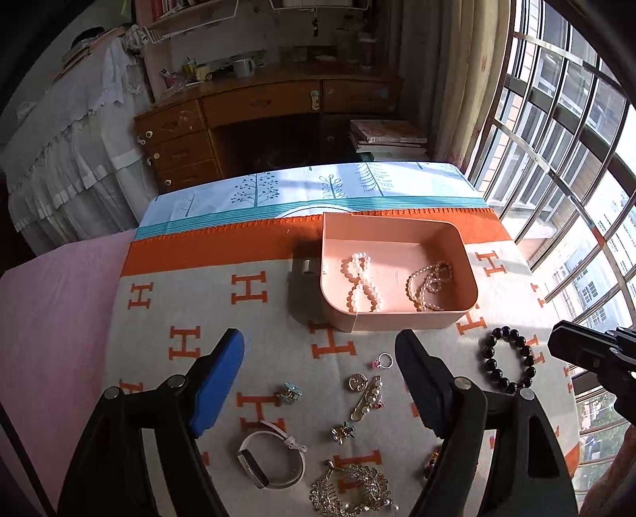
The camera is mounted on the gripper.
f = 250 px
(1) What's the depth of the point at (485, 257) in this frame?
Options: 62.1 cm | 30.5 cm | 88.7 cm | 43.5 cm
Solution: 30.5 cm
(2) camera to the point at (119, 195) distance pls
Options: 89.3 cm | 44.6 cm
Solution: 89.3 cm
(3) How far does the point at (306, 85) lie from the point of view of this shot?
Options: 134.8 cm | 42.4 cm | 240.4 cm | 75.6 cm
Solution: 75.6 cm
(4) i need the depth for the point at (203, 304)
Options: 42.5 cm | 12.0 cm | 27.9 cm | 18.3 cm
Solution: 27.9 cm
(5) Tell me whether the point at (353, 111) is closer to the camera than the point at (249, 332).
Options: No | Yes
Solution: No
